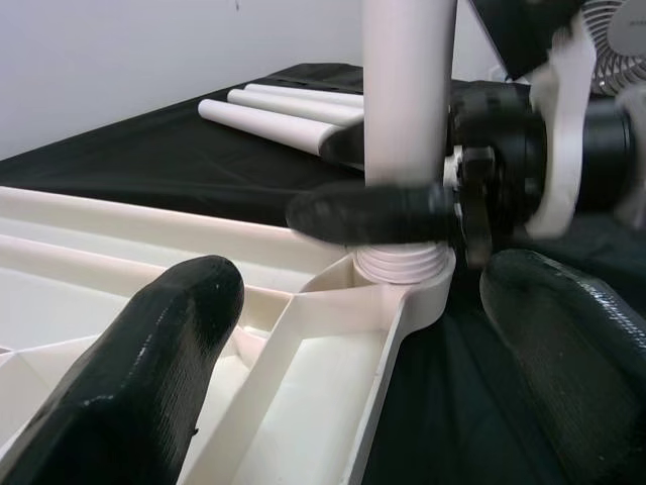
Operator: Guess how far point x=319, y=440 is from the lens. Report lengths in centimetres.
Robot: 16.0 cm
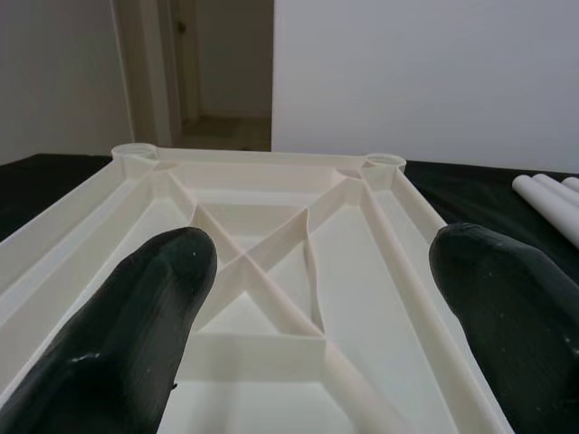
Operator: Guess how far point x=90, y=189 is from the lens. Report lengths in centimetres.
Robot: 33.1 cm
